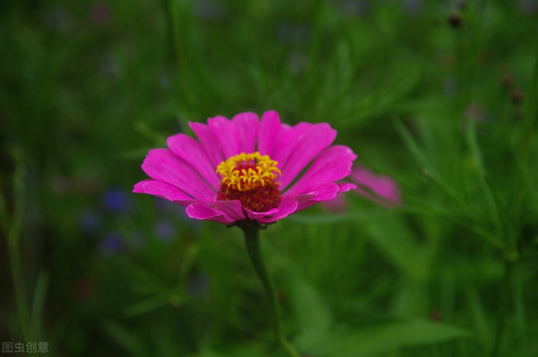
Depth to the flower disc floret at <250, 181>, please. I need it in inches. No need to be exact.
From the lens, the flower disc floret at <250, 181> is about 8 inches away.
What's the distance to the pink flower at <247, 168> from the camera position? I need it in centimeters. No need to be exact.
Along the camera's viewing axis, the pink flower at <247, 168> is 21 centimeters out.
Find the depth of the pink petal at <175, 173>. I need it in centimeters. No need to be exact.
The z-distance from the camera to the pink petal at <175, 173> is 19 centimeters.
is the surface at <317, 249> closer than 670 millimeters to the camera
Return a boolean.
true
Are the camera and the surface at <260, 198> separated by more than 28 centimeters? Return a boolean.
false
